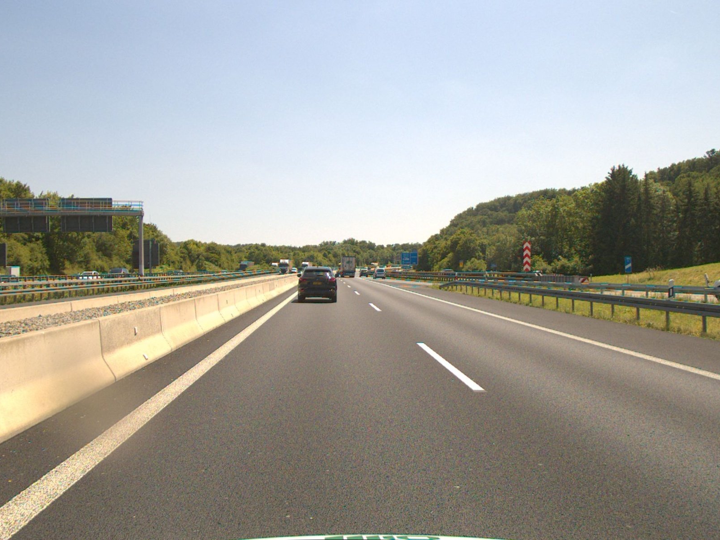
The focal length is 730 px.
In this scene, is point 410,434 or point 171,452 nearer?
point 171,452

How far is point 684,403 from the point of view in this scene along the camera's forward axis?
8434 millimetres

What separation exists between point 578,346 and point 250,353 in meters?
6.61

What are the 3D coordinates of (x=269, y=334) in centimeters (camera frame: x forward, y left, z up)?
(1683, 210, -142)

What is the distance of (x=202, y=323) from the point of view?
16909 mm

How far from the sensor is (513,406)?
327 inches

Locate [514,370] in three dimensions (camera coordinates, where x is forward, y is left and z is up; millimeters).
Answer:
(11237, -2366, -1471)

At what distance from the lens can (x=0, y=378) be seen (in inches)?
259

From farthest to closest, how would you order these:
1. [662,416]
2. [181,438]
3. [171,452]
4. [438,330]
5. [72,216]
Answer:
[72,216] → [438,330] → [662,416] → [181,438] → [171,452]

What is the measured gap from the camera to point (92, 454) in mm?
5909

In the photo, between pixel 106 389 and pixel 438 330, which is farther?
pixel 438 330

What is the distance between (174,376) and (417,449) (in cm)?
499

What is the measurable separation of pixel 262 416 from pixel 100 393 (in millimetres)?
2453

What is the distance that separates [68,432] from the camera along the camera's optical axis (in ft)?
21.7

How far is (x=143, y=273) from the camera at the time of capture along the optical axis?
3052 inches

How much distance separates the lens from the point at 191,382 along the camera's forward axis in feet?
31.9

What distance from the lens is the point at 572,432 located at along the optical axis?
690 cm

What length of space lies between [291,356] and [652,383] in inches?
230

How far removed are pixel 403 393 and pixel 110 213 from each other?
73868 mm

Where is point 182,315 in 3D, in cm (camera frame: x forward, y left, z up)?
(1491, 367, -88)

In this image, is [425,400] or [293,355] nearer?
[425,400]

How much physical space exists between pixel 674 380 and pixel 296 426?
5925 mm

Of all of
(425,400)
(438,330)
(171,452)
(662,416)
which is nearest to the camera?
(171,452)
